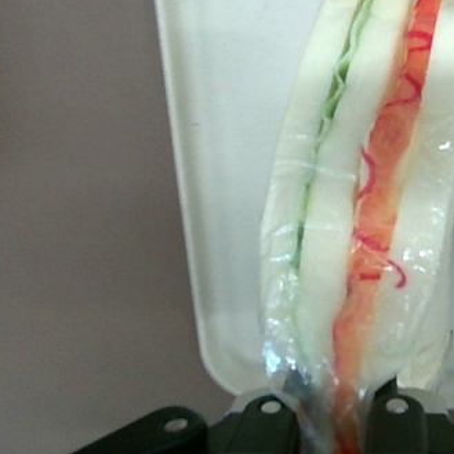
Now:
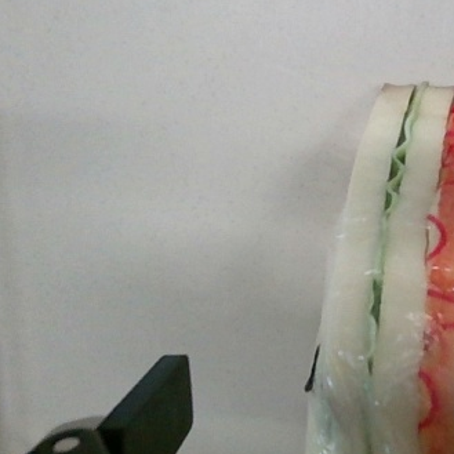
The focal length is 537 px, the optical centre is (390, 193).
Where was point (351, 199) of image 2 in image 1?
moved
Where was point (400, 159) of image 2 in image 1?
moved
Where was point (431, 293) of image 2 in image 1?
moved
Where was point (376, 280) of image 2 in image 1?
moved
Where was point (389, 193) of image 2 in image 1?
moved
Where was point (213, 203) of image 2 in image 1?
hidden
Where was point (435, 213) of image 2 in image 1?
moved
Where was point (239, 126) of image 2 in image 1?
hidden
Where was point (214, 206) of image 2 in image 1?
hidden
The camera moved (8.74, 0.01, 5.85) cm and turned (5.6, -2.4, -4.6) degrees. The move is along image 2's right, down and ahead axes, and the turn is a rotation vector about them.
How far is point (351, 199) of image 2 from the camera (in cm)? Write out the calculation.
In image 1: it moved, so can't triangulate
Depth ≈ 15.3 cm
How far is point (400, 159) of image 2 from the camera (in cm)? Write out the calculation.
In image 1: it moved, so can't triangulate
Depth ≈ 16.0 cm
